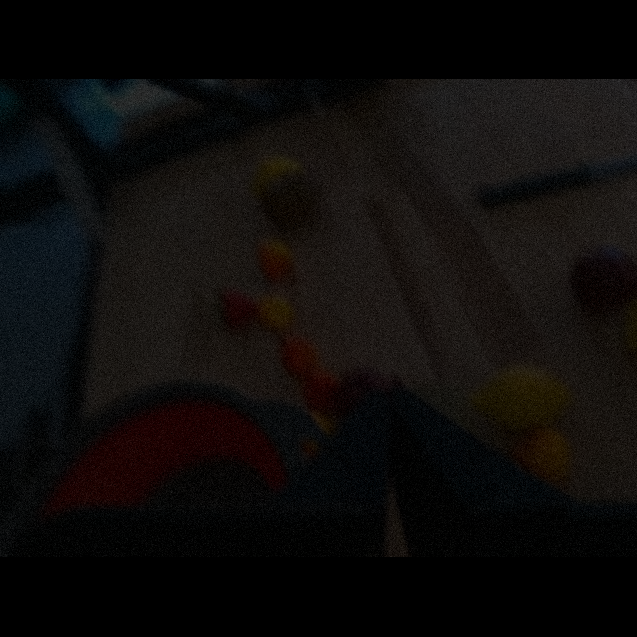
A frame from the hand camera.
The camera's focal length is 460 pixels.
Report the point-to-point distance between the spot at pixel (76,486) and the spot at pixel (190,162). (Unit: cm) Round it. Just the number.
45
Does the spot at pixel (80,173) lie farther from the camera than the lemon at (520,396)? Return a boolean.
True
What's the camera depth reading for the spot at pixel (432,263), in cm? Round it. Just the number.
42
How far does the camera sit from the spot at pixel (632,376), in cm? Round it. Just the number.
31
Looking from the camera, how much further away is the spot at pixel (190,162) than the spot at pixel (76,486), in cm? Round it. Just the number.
31
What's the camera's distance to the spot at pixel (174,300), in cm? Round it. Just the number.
49
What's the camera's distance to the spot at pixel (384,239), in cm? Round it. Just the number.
46
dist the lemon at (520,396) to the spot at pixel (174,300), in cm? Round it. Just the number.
35
